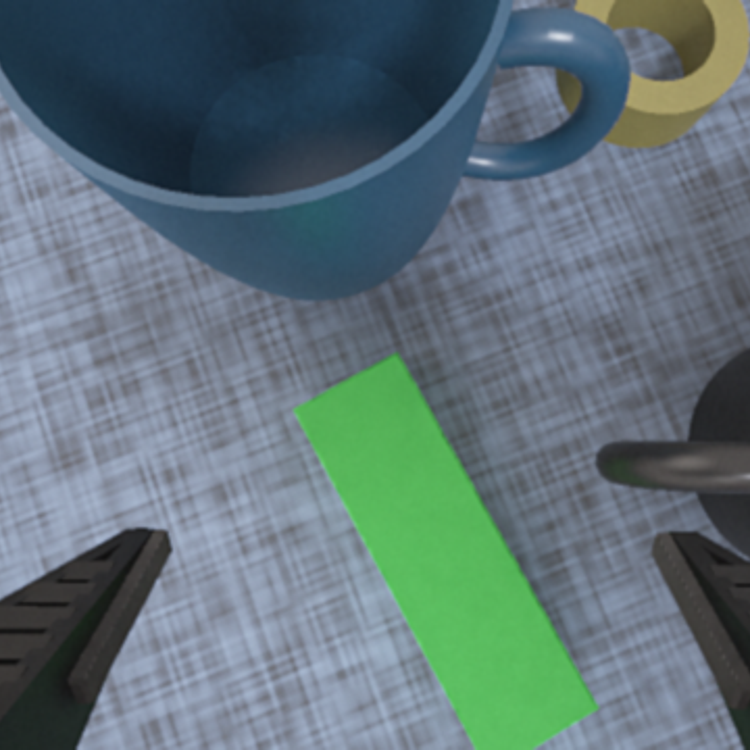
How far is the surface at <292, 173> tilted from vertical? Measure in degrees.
90

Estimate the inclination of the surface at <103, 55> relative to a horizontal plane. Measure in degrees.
87

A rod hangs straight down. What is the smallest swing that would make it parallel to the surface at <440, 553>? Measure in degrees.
90

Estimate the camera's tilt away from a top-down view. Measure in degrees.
7

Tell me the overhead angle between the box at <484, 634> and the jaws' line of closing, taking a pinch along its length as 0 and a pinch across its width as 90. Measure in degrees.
60

